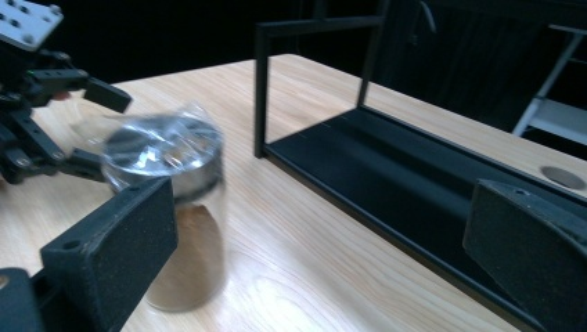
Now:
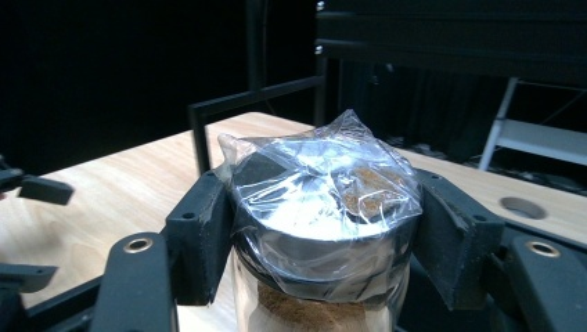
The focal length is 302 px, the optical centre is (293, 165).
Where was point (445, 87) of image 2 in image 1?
[487, 57]
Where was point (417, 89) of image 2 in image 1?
[456, 55]
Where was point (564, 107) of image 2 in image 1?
out of view
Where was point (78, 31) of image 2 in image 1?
out of view
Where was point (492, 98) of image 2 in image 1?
[536, 75]
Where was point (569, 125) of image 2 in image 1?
out of view
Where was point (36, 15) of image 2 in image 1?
out of view
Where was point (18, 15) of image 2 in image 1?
out of view
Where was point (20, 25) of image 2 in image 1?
out of view
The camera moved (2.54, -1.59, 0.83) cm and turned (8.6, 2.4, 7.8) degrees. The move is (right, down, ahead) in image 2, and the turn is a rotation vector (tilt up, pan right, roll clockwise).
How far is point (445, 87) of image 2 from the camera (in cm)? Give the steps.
Same point in image 1: (487, 57)
Lens distortion: small
With the camera's turn undone = (487, 57) rotated by (-8.6, -2.4, -7.8) degrees = (449, 85)
Disparity in x = 449 - 445 = 4 px, too small to triangulate
Estimated depth: about 145.8 cm
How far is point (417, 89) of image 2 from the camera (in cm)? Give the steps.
Same point in image 1: (456, 55)
Lens distortion: small
With the camera's turn undone = (456, 55) rotated by (-8.6, -2.4, -7.8) degrees = (421, 87)
Disparity in x = 421 - 417 = 4 px, too small to triangulate
Estimated depth: about 152.1 cm
